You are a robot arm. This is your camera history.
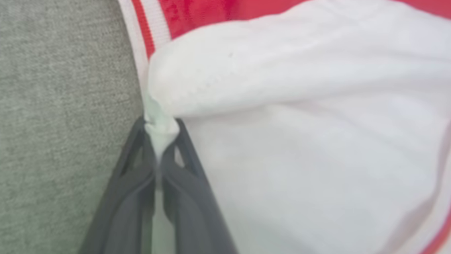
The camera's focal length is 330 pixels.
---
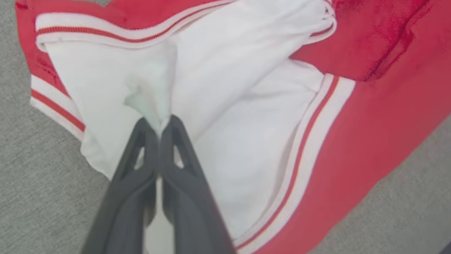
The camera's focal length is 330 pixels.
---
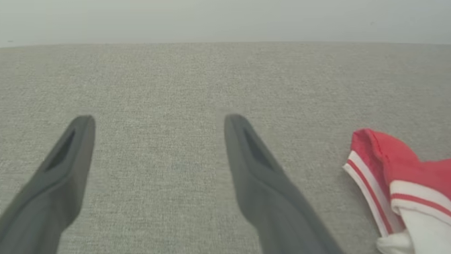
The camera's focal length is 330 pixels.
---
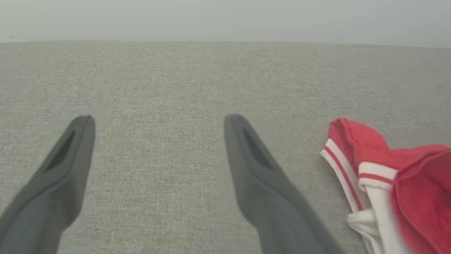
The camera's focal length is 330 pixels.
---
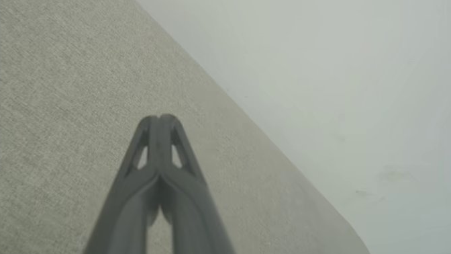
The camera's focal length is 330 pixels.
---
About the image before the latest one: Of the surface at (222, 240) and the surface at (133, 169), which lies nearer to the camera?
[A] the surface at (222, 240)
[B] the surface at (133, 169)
A
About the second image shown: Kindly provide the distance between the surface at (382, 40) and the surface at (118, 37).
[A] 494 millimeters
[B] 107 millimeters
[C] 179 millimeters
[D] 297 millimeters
C
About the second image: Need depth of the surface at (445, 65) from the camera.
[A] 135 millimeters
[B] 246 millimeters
B
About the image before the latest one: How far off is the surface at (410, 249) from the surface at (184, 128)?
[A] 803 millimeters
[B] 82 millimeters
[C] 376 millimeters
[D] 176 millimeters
D
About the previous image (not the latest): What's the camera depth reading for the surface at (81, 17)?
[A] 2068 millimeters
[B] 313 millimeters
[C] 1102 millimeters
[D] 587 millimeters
D
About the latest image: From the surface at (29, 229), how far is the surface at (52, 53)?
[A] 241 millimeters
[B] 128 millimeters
B
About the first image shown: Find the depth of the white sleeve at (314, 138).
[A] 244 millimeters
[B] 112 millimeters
B
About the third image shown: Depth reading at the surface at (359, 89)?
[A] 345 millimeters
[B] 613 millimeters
A
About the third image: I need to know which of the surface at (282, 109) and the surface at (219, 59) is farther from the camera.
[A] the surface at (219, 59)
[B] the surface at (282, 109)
A
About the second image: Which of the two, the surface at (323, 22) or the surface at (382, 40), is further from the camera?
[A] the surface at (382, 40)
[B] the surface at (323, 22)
A
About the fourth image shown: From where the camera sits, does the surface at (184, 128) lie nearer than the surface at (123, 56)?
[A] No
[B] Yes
B
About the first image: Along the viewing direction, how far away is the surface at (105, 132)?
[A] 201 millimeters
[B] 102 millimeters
B
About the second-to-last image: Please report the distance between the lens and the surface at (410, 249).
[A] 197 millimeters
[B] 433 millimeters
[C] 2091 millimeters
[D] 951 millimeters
A
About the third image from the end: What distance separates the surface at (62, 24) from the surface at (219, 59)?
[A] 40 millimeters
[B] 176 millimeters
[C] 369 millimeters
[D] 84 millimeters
C
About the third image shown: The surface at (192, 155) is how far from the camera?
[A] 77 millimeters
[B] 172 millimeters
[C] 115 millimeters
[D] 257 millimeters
D
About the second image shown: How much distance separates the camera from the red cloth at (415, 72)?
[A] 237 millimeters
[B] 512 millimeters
A
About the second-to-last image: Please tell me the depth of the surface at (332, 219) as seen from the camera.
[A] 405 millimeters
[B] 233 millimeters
B
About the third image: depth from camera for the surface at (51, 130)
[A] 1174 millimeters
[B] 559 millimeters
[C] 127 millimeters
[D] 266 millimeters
D
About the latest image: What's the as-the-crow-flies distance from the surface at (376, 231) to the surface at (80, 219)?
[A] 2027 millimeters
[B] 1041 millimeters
B
